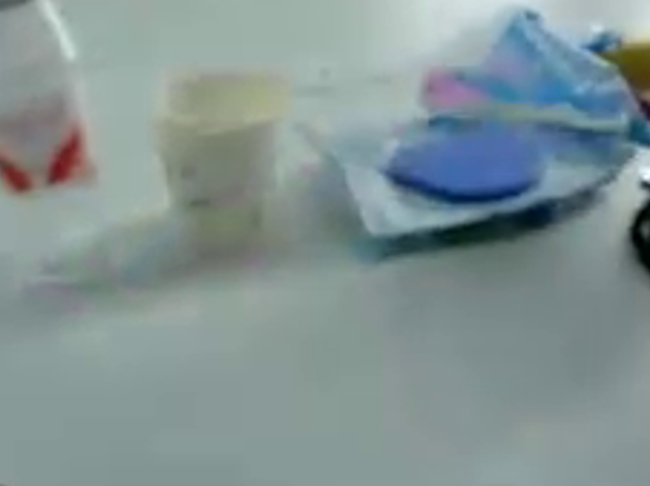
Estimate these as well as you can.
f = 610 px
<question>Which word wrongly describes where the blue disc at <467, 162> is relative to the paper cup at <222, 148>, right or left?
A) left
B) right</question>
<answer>A</answer>
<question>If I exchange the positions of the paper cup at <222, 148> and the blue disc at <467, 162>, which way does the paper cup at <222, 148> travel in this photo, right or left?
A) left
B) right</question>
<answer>B</answer>
